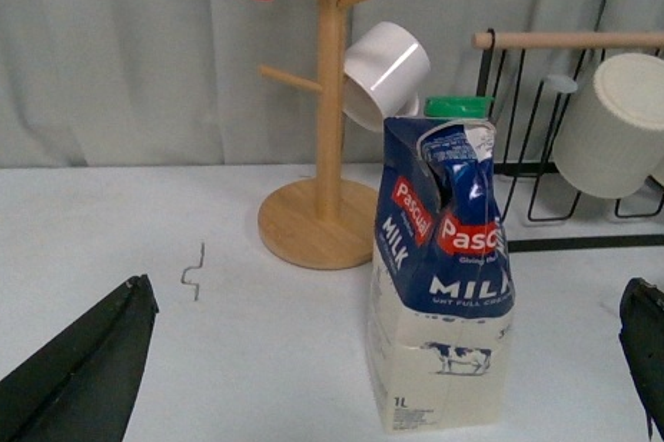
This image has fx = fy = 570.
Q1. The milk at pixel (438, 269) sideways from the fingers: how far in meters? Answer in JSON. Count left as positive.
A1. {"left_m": -0.05}

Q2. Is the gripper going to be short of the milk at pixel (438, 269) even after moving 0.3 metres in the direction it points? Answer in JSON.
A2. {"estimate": false}

